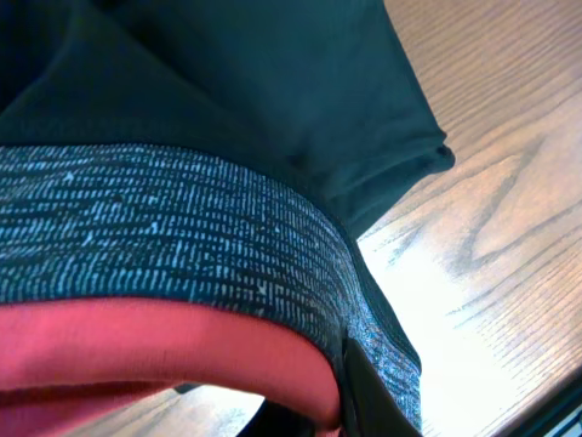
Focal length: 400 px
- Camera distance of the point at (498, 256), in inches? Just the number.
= 11
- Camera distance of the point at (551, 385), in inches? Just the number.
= 12
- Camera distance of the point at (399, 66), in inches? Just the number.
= 9
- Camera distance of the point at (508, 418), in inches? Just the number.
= 12
